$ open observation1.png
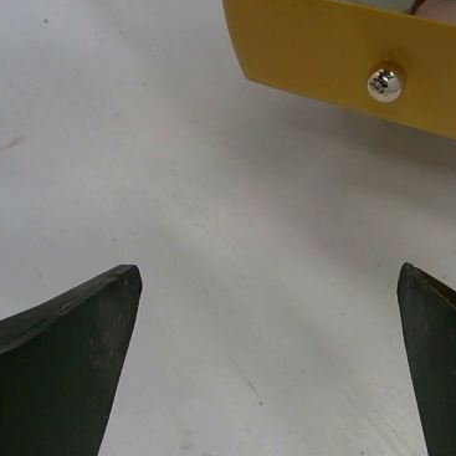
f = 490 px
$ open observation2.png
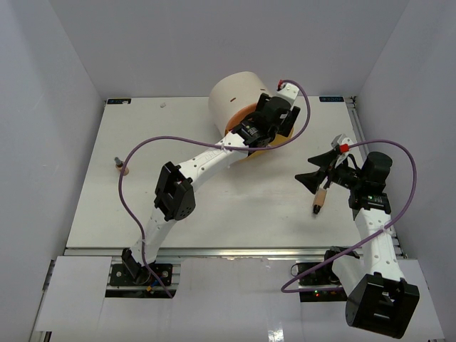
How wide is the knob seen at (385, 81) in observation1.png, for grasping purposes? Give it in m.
0.019 m
